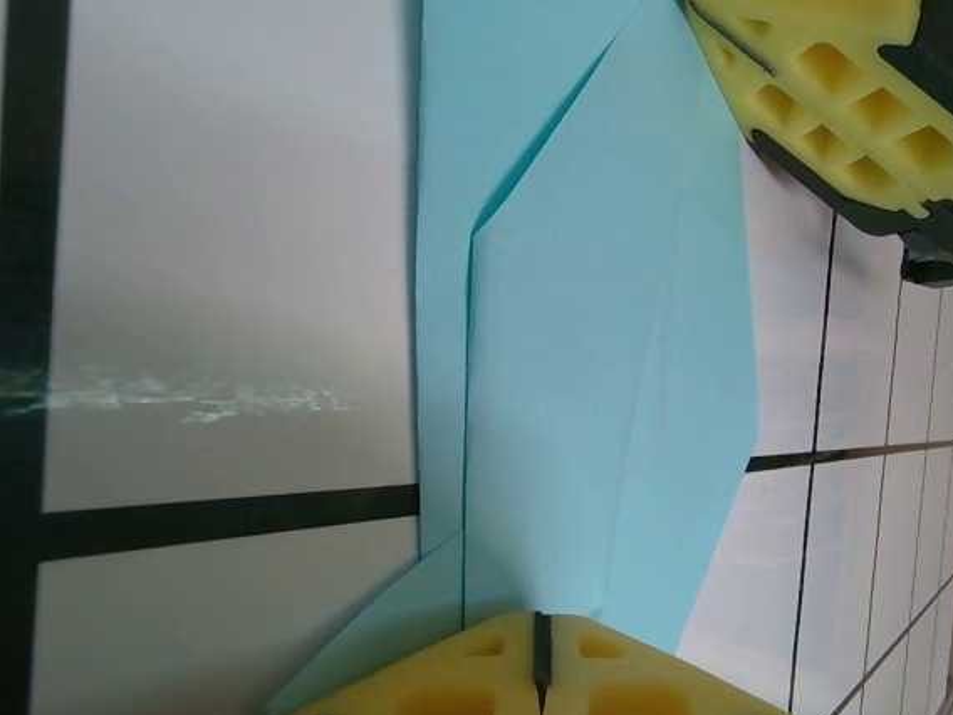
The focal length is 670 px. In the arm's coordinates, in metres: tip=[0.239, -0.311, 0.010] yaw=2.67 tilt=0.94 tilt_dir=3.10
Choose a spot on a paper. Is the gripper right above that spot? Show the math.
Paper: pixel (603, 336)
Where the gripper would land: (504, 634)
Offset right in the image ≈ 0.024 m
Offset up in the image ≈ 0.044 m
Image right, in the arm's axes = (cos(yaw), sin(yaw)) = (cos(2.67), sin(2.67)) = (-0.891, 0.454)
Image up, in the arm's axes = (-sin(yaw), cos(yaw)) = (-0.454, -0.891)
Move = offset right × image right + offset up × image up = 0.024 × (-0.891, 0.454) + 0.044 × (-0.454, -0.891) = (-0.041, -0.028) m
Target = tip + move = (0.239, -0.311) + (-0.041, -0.028) = (0.198, -0.339) m
Length of the move = √((-0.041)² + (-0.028)²) = 0.050 m
Lined up (within 0.02 m)? 0.050 ≥ 0.02, so no
